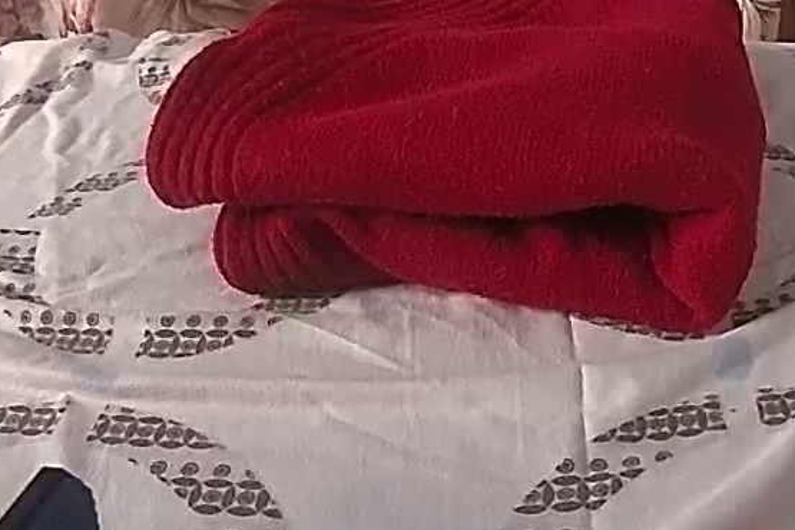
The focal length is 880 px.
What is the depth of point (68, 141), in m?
0.438
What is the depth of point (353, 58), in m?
0.331
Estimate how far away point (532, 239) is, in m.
0.295
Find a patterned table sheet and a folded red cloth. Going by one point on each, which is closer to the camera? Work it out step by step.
Patterned table sheet: at (450, 460), depth ≈ 24.6 cm
Folded red cloth: at (464, 145), depth ≈ 28.7 cm
Compare the depths: 24.6 < 28.7
Closer: patterned table sheet
